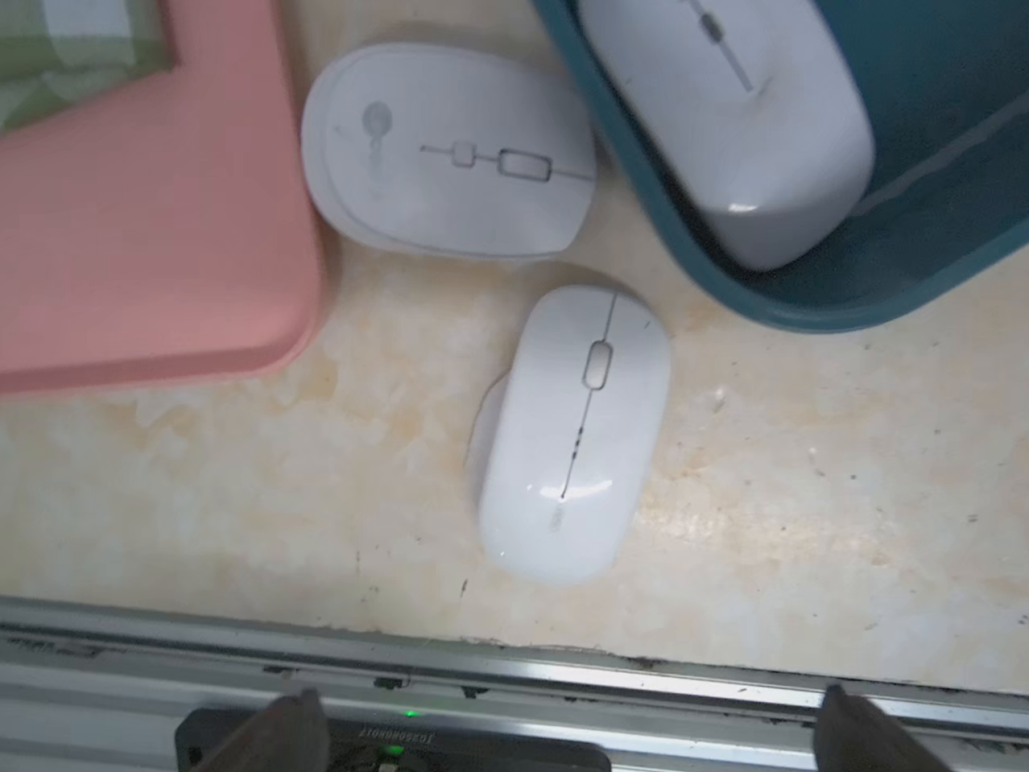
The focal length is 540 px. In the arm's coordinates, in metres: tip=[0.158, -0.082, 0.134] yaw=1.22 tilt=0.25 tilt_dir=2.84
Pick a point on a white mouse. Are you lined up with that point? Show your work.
White mouse: pixel (446, 140)
Where the gripper would land: (551, 489)
Offset right in the image ≈ -0.032 m
Offset up in the image ≈ 0.105 m
Image right, in the arm's axes = (cos(yaw), sin(yaw)) = (cos(1.22), sin(1.22)) = (0.344, 0.939)
Image up, in the arm's axes = (-sin(yaw), cos(yaw)) = (-0.939, 0.344)
Move = offset right × image right + offset up × image up = -0.032 × (0.344, 0.939) + 0.105 × (-0.939, 0.344) = (-0.110, 0.006) m
Target = tip + move = (0.158, -0.082) + (-0.110, 0.006) = (0.048, -0.076) m
Distance to move = √((-0.110)² + 0.006²) = 0.110 m
Lined up (within 0.02 m)? 0.110 ≥ 0.02, so no
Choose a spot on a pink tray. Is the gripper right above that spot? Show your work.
Pink tray: pixel (108, 250)
Where the gripper would land: (551, 489)
Offset right in the image ≈ -0.165 m
Offset up in the image ≈ 0.077 m
Image right, in the arm's axes = (cos(yaw), sin(yaw)) = (cos(1.22), sin(1.22)) = (0.344, 0.939)
Image up, in the arm's axes = (-sin(yaw), cos(yaw)) = (-0.939, 0.344)
Move = offset right × image right + offset up × image up = -0.165 × (0.344, 0.939) + 0.077 × (-0.939, 0.344) = (-0.129, -0.128) m
Target = tip + move = (0.158, -0.082) + (-0.129, -0.128) = (0.029, -0.210) m
Distance to move = √((-0.129)² + (-0.128)²) = 0.182 m
Lined up (within 0.02 m)? 0.182 ≥ 0.02, so no
